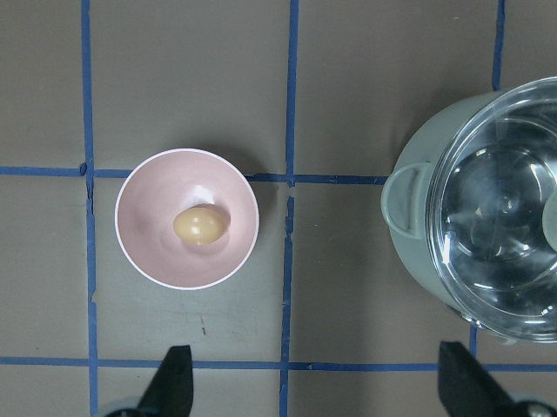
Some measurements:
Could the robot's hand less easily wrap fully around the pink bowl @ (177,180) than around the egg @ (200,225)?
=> yes
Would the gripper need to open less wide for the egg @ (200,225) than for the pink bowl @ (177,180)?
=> yes
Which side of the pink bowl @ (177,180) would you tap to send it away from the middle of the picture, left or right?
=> right
